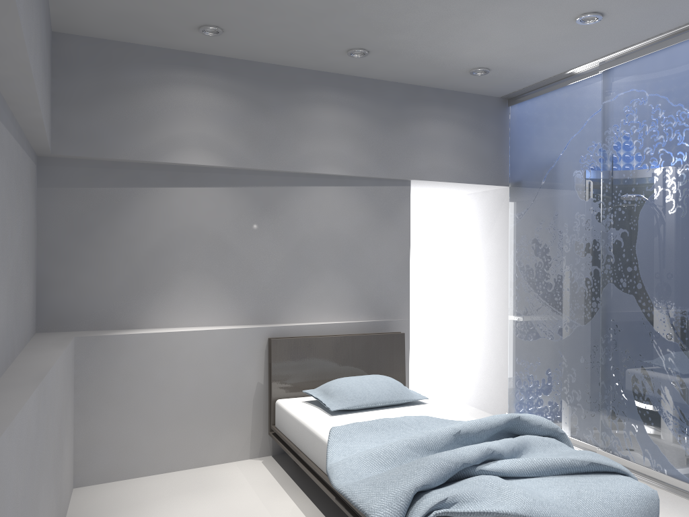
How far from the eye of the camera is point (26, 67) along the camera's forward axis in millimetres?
1982

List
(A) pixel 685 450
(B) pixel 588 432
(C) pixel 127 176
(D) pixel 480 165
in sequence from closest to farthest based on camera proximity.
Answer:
1. (A) pixel 685 450
2. (C) pixel 127 176
3. (B) pixel 588 432
4. (D) pixel 480 165

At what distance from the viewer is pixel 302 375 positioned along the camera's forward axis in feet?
13.6

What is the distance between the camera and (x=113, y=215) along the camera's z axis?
388 cm

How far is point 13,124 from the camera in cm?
263

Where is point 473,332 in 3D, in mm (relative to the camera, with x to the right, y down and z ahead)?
(1204, 695, 5575)

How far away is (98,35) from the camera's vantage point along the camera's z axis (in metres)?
3.70

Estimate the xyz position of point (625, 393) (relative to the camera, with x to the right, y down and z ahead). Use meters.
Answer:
(1.84, 0.89, 3.92)

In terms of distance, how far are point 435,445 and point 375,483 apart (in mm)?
537

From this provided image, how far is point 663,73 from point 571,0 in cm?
94

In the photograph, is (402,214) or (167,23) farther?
(402,214)

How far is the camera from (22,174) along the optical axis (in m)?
2.97

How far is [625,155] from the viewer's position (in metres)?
3.93

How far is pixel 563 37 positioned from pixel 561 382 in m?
2.45

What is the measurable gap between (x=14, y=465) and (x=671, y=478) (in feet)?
11.6

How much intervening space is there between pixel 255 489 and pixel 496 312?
268 centimetres

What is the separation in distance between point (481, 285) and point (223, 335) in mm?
2552

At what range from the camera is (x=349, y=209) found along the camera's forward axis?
4.53 meters

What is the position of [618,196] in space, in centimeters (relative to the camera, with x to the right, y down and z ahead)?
(182, -42, 398)

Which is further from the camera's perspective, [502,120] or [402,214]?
[502,120]

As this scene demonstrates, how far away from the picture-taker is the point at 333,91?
4416 mm

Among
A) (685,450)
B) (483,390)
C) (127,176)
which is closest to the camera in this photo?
(685,450)

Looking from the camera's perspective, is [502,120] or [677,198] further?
[502,120]
